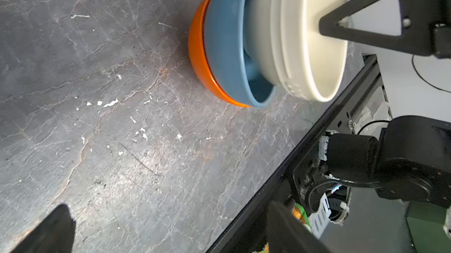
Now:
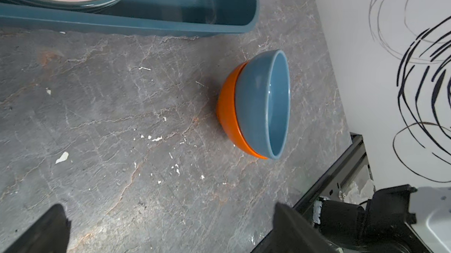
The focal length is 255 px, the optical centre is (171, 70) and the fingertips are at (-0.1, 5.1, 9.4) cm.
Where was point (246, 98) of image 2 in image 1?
[217, 39]
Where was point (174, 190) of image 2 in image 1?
[142, 159]
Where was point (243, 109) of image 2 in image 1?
[215, 54]
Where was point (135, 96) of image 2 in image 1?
[71, 55]
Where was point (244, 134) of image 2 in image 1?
[218, 83]
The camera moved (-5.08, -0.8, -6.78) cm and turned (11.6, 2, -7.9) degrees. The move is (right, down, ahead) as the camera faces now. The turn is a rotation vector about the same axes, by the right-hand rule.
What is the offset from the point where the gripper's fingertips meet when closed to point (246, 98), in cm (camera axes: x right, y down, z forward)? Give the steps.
In image 1: (217, 39)
Lens distortion: small
Corrected for the turn = (217, 39) rotated by (-11.6, -2, 7.9) degrees = (208, 97)
Parallax in x = 208 - 246 = -38 px
Pixels from centre = 208 - 171 = 37 px
Depth = (focal length * move right - pixels from centre * move ahead) / parallax = (255 * (-5.08) - 37 * (-6.78)) / (-38) = (-1295.4 - (-250.86)) / (-38) = -1044.54 / (-38) = 27.5 cm
Right of the camera = (x - centre x) * depth / focal length = (246 - 171) * 27.5 / 255 = 8.1 cm
Down from the camera = (y - centre y) * depth / focal length = (98 - 70) * 27.5 / 255 = 3.0 cm
Offset = (right, down, depth) - fingertips = (8.1, 3.0, 27.5) - (-0.1, 5.1, 9.4) = (8.2, -2.1, 18.1) cm
Between the fingers? no
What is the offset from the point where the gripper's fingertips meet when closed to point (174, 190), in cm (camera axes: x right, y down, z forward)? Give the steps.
In image 1: (142, 159)
Lens distortion: small
Corrected for the turn = (142, 159) rotated by (-11.6, -2, 7.9) degrees = (113, 217)
Parallax in x = 113 - 174 = -61 px
Pixels from centre = 113 - 171 = -58 px
Depth = (focal length * move right - pixels from centre * move ahead) / parallax = (255 * (-5.08) - (-58) * (-6.78)) / (-61) = (-1295.4 - 393.24) / (-61) = -1688.64 / (-61) = 27.7 cm
Right of the camera ≈ 0.2 cm
Down from the camera ≈ 12.3 cm
Offset = (right, down, depth) - fingertips = (0.2, 12.3, 27.7) - (-0.1, 5.1, 9.4) = (0.3, 7.2, 18.3) cm
Between the fingers? no
